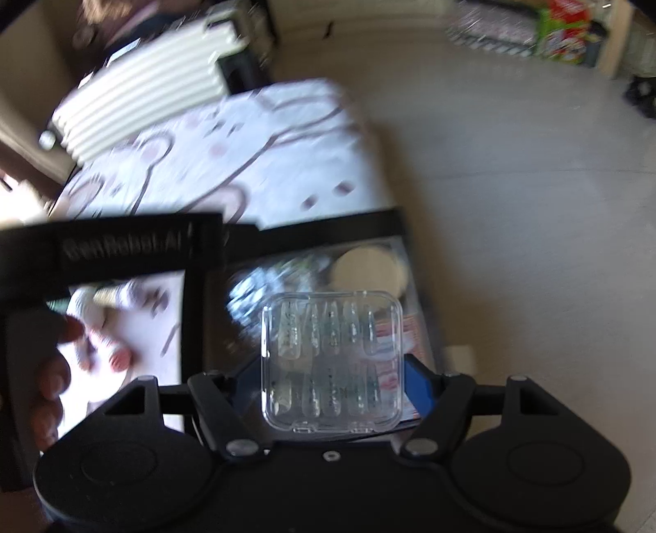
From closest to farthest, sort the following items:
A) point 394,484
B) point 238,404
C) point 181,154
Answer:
1. point 394,484
2. point 238,404
3. point 181,154

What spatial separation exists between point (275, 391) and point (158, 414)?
0.06 metres

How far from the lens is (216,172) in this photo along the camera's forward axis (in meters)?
0.35

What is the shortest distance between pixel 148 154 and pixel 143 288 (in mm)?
264

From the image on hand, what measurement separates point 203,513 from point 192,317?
234 millimetres

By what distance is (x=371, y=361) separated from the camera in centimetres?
12.5

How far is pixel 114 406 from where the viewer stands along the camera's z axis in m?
0.07

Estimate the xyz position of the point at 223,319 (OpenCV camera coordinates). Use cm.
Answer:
(-9.9, 3.0, 26.3)

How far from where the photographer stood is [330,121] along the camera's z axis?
1.227 feet

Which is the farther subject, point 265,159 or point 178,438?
point 265,159

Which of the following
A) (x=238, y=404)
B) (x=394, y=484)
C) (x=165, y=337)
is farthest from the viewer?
(x=165, y=337)

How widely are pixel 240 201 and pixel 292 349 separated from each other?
248 mm

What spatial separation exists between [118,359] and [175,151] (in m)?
0.32

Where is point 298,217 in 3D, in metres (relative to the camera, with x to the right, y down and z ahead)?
(-0.035, -0.071, 0.306)

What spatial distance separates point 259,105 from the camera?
0.41 meters

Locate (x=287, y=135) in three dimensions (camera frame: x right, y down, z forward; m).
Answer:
(-0.061, -0.203, 0.370)

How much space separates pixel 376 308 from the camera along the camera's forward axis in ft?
0.44

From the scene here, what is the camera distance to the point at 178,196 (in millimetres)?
343

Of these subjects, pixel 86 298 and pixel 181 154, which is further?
pixel 181 154

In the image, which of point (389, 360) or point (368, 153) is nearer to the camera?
point (389, 360)

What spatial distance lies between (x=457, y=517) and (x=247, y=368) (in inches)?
3.79

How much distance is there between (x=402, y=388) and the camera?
0.386 ft

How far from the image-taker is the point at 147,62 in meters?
0.37
